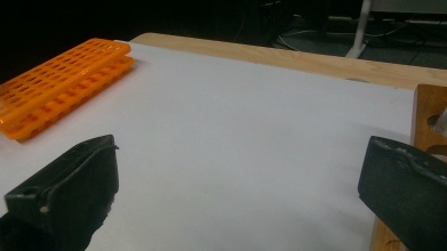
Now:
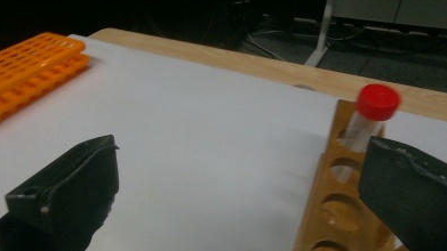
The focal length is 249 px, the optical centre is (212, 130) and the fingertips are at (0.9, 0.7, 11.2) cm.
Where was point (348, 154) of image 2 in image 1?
[444, 141]
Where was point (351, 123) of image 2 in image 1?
out of view
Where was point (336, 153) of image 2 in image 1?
[429, 141]
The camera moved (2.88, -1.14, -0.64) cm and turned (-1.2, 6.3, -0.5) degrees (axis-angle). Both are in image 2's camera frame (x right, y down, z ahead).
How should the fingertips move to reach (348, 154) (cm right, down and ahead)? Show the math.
In image 1: (444, 141)
Lens distortion: small
Corrected for the turn = (444, 141) rotated by (1.2, -6.3, 0.5) degrees = (397, 137)
Parallax in x = 397 - 348 = 49 px
Pixels from centre = 397 - 212 = 185 px
Depth = (focal length * move right - pixels from centre * move ahead) / parallax = (249 * 2.88 - 185 * (-0.64)) / 49 = (717.12 - (-118.4)) / 49 = 835.52 / 49 = 17.1 cm
Right of the camera = (x - centre x) * depth / focal length = (348 - 212) * 17.1 / 249 = 9.3 cm
Down from the camera = (y - centre y) * depth / focal length = (154 - 130) * 17.1 / 249 = 1.6 cm
From the fingertips = (right, down, depth) - fingertips = (9.3, 1.6, 17.1) - (0.9, 0.7, 11.2) = (8.4, 0.9, 5.9) cm
Between the fingers? no
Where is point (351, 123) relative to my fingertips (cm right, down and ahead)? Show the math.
In image 1: out of view, so can't triangulate
Estimated depth ~ 15.9 cm
Right of the camera = (x - centre x) * depth / focal length = (351 - 212) * 15.9 / 249 = 8.9 cm
Down from the camera = (y - centre y) * depth / focal length = (123 - 130) * 15.9 / 249 = -0.4 cm
From the fingertips = (right, down, depth) - fingertips = (8.9, -0.4, 15.9) - (0.9, 0.7, 11.2) = (8.0, -1.1, 4.7) cm
Between the fingers? no
